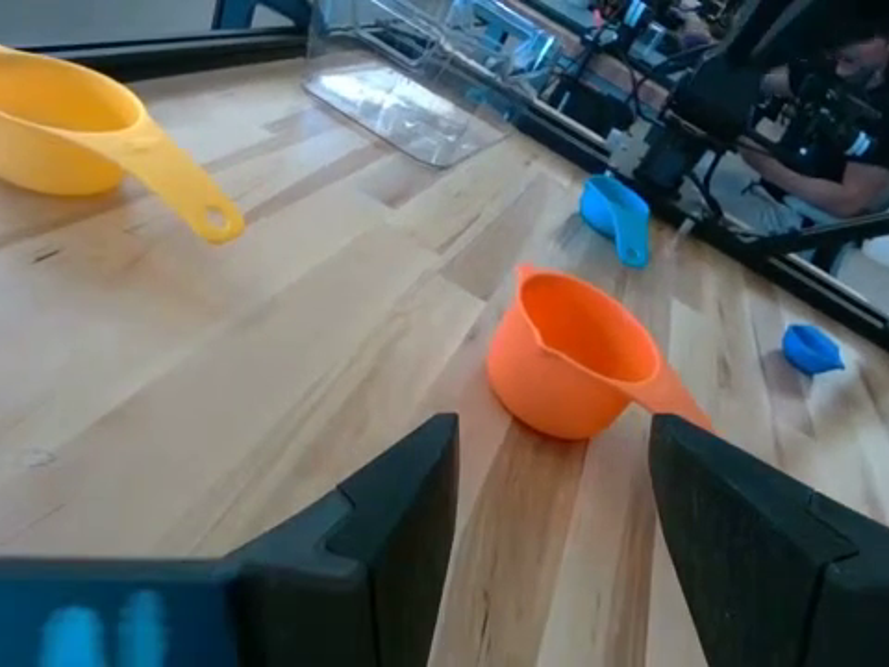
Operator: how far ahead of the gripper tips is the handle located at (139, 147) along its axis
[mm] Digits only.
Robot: 189
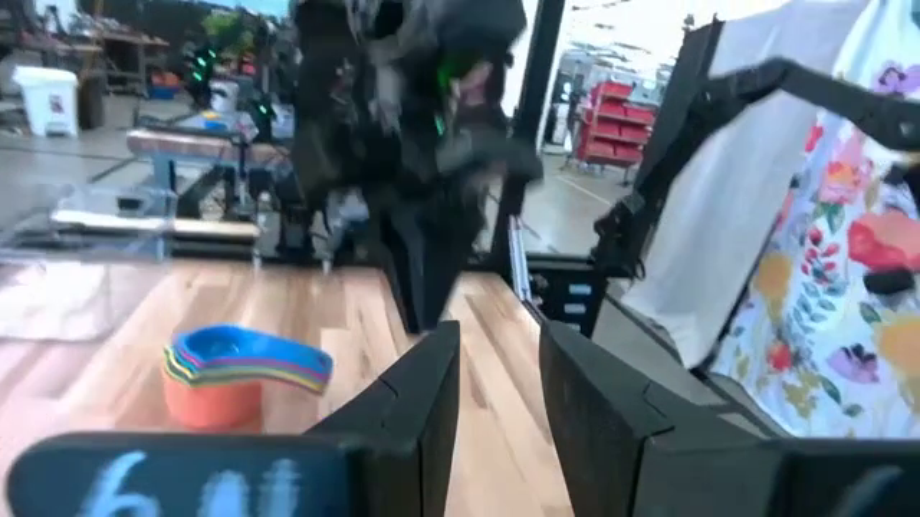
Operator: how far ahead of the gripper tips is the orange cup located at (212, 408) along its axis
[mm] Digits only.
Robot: 232
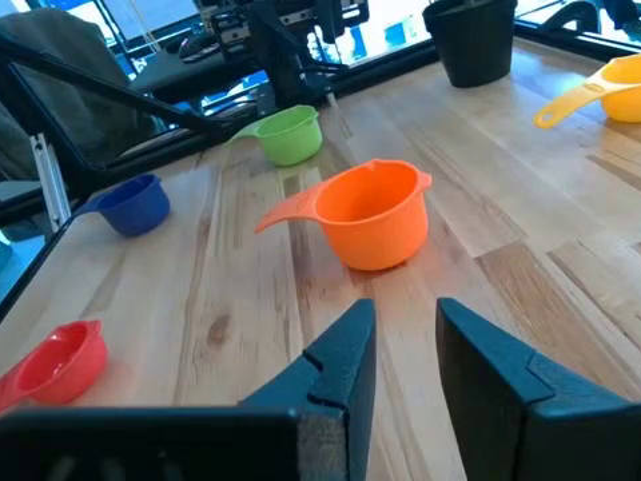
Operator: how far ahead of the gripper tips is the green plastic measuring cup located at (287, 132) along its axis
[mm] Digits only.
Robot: 428
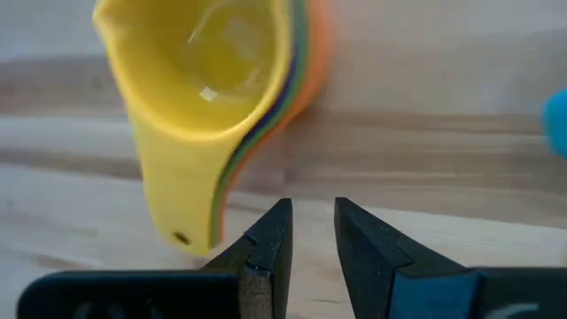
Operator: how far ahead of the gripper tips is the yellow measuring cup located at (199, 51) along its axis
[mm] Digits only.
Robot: 44
